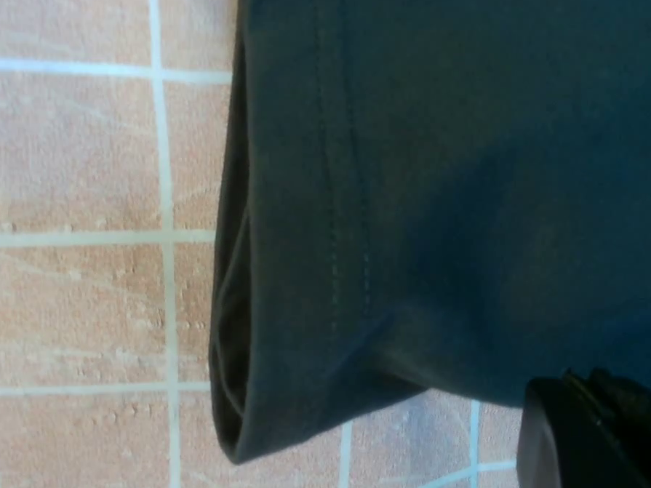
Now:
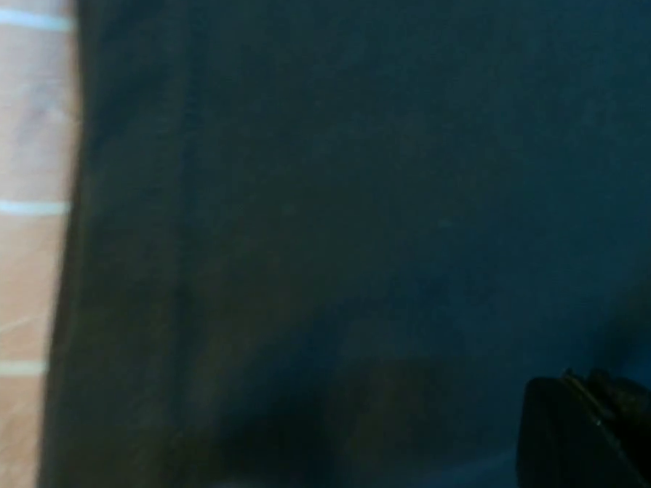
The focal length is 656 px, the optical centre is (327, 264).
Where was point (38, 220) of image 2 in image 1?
[208, 89]
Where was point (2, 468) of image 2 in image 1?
[185, 326]
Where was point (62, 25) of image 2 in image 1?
out of view
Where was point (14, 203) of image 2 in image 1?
[186, 73]
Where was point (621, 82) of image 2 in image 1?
out of view
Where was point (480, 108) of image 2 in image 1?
out of view
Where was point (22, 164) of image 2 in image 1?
[192, 34]
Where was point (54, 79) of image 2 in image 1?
out of view
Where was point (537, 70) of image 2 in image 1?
out of view
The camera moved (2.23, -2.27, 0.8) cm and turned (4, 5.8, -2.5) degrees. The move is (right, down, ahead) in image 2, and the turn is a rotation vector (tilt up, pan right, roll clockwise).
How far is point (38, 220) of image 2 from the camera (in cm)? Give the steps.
In image 1: (208, 89)
Lens distortion: small
Without the rotation = (208, 89) rotated by (-4, -5.8, 2.5) degrees = (147, 127)
Parallax in x = 147 - 38 = 109 px
Pixels from centre = 147 - 327 = -180 px
Depth = (focal length · move right - pixels from centre · move ahead) / parallax = (656 · 2.23 - (-180) · 0.8) / 109 = (1462.88 - (-144)) / 109 = 1606.88 / 109 = 14.7 cm
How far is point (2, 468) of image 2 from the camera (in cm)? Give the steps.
In image 1: (185, 326)
Lens distortion: small
Without the rotation = (185, 326) rotated by (-4, -5.8, 2.5) degrees = (108, 367)
Parallax in x = 108 - 2 = 106 px
Pixels from centre = 108 - 327 = -219 px
Depth = (focal length · move right - pixels from centre · move ahead) / parallax = (656 · 2.23 - (-219) · 0.8) / 106 = (1462.88 - (-175.2)) / 106 = 1638.08 / 106 = 15.5 cm
